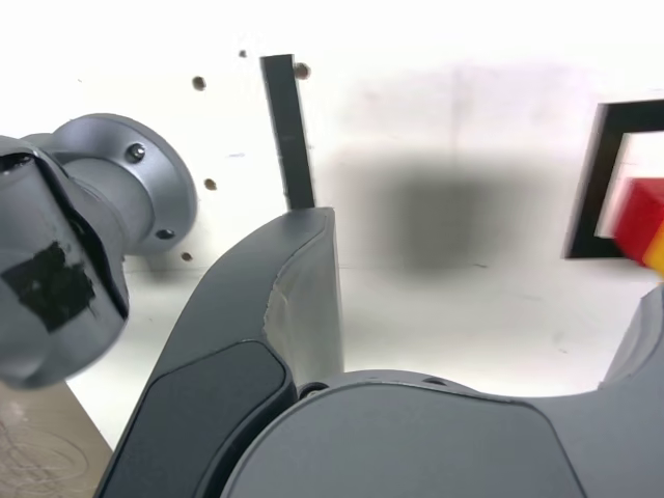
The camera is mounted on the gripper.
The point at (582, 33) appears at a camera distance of 20.9 cm.
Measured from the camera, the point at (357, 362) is 36.3 cm away.
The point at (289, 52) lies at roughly 23.0 cm from the camera.
